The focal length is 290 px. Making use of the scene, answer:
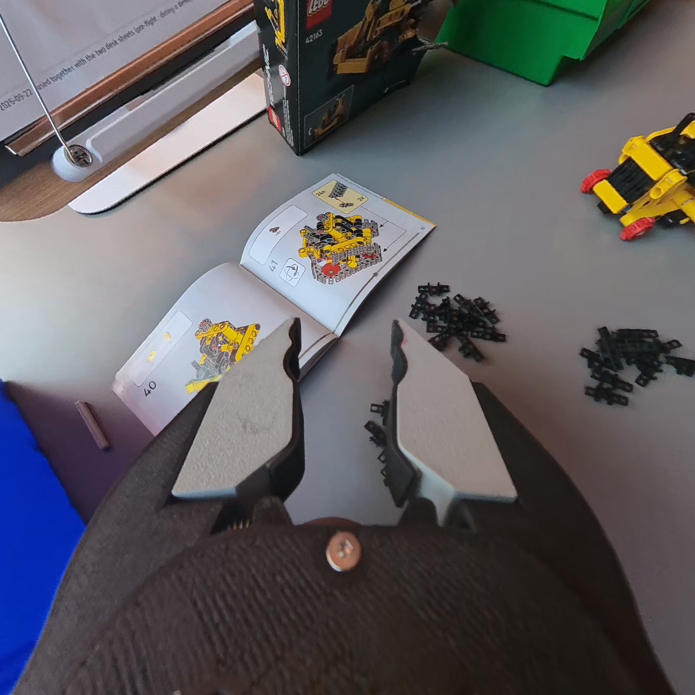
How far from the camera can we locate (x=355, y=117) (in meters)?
0.276

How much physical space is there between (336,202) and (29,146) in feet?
0.605

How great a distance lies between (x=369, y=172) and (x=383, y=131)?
0.176ft

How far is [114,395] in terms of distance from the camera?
0.194 m

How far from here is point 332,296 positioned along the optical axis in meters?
0.197

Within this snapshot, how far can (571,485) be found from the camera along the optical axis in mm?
64

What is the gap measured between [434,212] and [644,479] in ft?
0.693

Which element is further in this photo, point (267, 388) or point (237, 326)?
point (237, 326)

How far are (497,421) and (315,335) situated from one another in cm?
12.7

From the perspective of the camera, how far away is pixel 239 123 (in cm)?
28.2

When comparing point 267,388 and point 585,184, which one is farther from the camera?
point 585,184

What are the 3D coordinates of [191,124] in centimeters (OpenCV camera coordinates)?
(-15.3, -21.9, 28.6)

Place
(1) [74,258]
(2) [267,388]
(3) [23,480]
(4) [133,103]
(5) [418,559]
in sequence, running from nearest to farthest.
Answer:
(5) [418,559]
(2) [267,388]
(3) [23,480]
(4) [133,103]
(1) [74,258]

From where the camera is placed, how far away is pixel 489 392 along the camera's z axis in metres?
0.089

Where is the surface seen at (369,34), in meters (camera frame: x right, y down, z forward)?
(0.016, -0.223, 0.208)

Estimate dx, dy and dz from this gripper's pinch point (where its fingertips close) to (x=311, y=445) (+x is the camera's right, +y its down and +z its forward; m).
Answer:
(-0.021, 0.073, 0.022)

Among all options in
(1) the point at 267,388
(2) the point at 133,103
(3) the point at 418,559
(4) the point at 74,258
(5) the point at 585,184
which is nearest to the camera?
(3) the point at 418,559

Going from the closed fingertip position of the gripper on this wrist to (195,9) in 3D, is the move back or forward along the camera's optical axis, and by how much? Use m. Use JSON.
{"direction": "forward", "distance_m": 0.042}

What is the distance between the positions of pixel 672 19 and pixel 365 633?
1.818 ft

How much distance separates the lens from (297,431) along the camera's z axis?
3.01 inches

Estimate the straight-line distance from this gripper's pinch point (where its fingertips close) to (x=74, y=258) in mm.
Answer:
249

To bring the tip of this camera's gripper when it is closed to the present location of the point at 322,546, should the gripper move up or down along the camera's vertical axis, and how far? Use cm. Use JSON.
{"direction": "down", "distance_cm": 4.9}

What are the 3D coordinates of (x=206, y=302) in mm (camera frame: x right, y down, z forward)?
(-95, -30, 196)

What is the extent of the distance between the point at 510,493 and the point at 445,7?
1.322 feet

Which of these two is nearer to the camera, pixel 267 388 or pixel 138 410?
pixel 267 388

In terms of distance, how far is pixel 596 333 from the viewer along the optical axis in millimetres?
185

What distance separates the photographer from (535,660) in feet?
0.129
